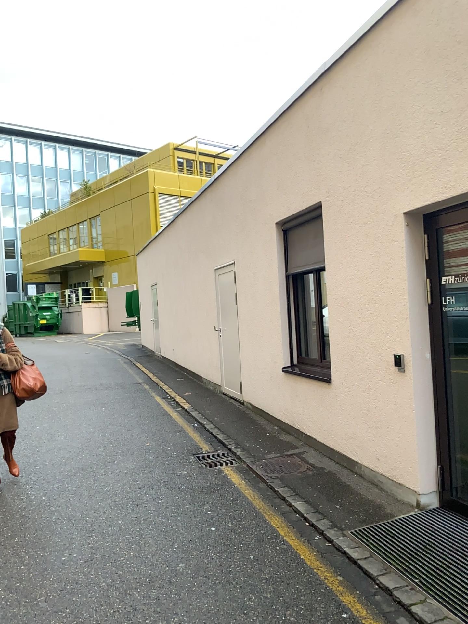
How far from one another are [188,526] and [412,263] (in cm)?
248

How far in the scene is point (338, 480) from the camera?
15.0 feet

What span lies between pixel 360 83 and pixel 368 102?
0.74 ft

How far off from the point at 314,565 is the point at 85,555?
1.45 meters

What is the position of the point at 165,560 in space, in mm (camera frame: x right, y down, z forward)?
(-421, 1601, 3254)

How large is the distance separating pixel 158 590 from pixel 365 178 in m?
3.28

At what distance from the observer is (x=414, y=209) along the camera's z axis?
360 centimetres

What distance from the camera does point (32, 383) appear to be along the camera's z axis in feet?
15.3

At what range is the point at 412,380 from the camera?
3.83m

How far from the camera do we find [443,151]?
3.31 meters

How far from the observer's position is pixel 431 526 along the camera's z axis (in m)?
3.54

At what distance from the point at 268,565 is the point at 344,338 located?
2150 millimetres

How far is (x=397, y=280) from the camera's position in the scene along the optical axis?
3.87 m

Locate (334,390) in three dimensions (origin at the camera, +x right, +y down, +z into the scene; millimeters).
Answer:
(966, 812, 4969)

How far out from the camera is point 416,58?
353 cm

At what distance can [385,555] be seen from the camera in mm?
3215

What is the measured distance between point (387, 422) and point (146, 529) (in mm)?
1994

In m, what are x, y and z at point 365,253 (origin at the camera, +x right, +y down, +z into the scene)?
(1.09, -0.43, 4.27)
